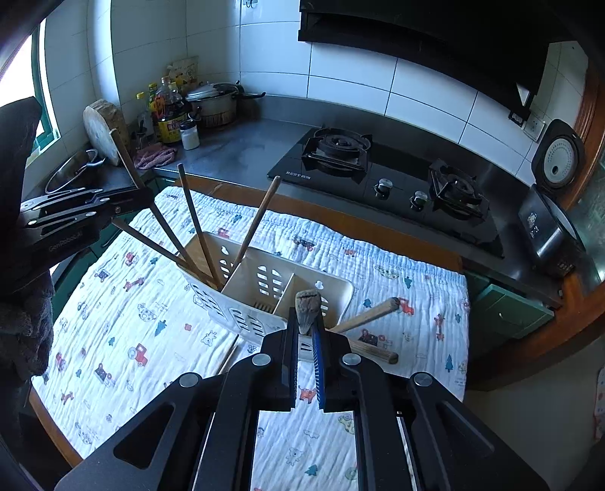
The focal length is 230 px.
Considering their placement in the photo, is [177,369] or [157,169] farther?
[157,169]

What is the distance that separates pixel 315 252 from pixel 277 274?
177mm

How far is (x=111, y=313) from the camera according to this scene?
1.044ft

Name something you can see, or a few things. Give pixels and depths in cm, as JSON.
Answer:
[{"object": "wooden stick", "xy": [308, 302], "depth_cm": 12.7}, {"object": "white slotted utensil holder", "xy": [261, 291], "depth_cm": 31.7}, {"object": "patterned cloth", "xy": [125, 340], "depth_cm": 29.6}]

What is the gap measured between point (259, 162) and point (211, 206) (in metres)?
0.246

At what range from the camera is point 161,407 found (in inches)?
1.89

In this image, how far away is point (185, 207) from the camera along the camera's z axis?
0.501 m

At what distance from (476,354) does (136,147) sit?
5.360 ft

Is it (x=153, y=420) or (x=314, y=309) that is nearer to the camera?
(x=153, y=420)

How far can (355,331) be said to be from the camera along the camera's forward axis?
1.138ft

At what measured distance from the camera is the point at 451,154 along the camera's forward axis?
734 millimetres

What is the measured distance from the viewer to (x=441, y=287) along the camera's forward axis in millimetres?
408

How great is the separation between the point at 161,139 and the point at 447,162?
3.813 ft

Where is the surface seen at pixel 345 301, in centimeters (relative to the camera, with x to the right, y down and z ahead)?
(4.5, 4.6, 23.6)

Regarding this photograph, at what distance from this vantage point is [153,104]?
0.656 meters

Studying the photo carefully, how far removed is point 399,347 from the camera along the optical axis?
0.332 metres

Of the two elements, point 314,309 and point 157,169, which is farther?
point 157,169

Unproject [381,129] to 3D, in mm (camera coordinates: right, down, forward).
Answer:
(318, -509, 788)
